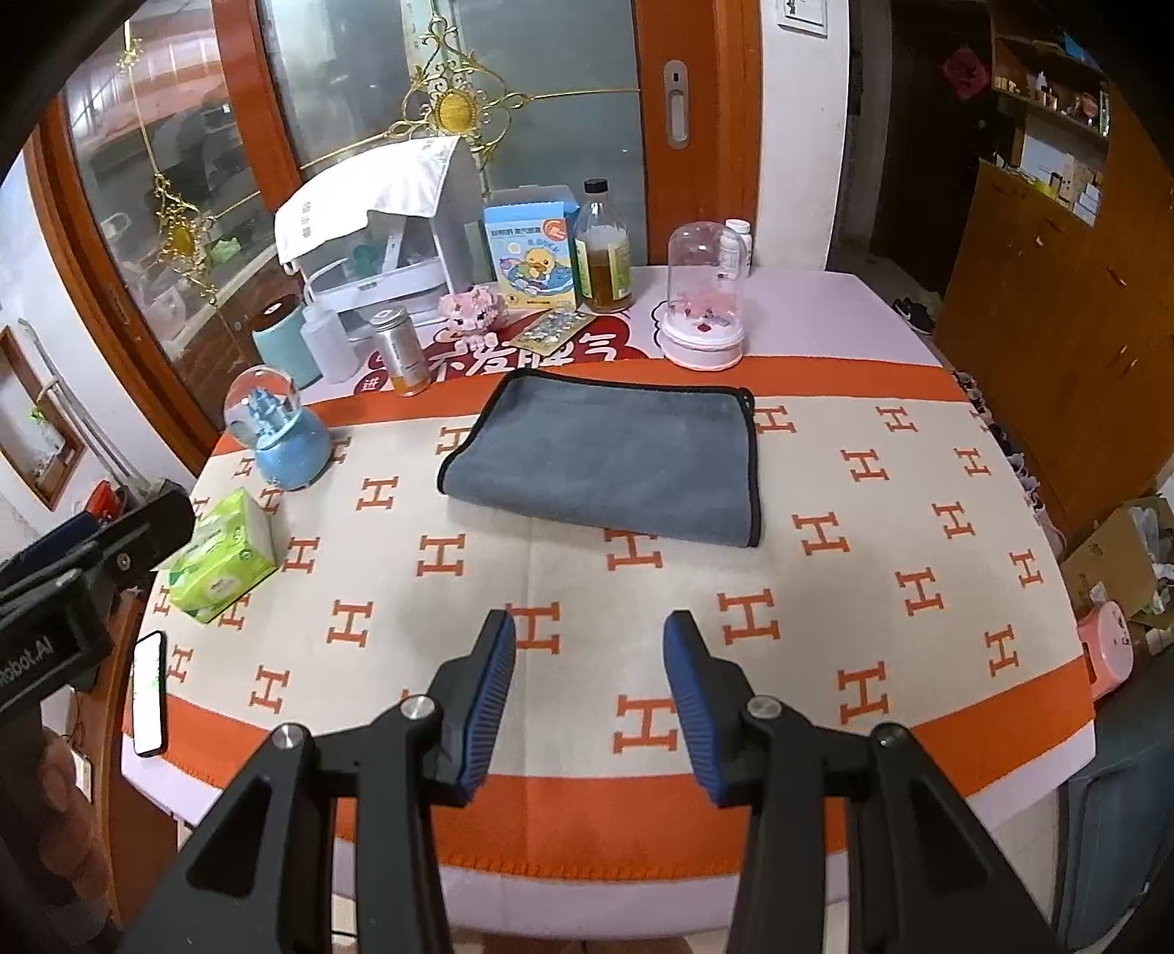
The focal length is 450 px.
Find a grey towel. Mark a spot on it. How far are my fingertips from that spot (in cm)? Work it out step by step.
Where the fingertips would meet: at (592, 628), depth ≈ 12.9 cm
Grey towel: at (666, 461), depth ≈ 41.6 cm
Forward = object depth − fingertip depth = 41.6 − 12.9 = 28.7 cm
Right of the fingertips ≈ 7.2 cm
Down from the fingertips ≈ -7.6 cm
Straight-line distance = √(forward² + right² + down²) = √(28.7² + 7.2² + (-7.6)²) = 30.5 cm
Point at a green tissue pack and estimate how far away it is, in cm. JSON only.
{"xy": [226, 558], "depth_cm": 34.3}
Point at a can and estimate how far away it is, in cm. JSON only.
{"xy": [405, 362], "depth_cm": 50.3}
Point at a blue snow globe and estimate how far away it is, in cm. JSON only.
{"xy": [266, 415], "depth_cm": 40.5}
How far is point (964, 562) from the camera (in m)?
0.327
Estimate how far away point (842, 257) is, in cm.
234.4
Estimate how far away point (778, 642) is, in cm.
31.7
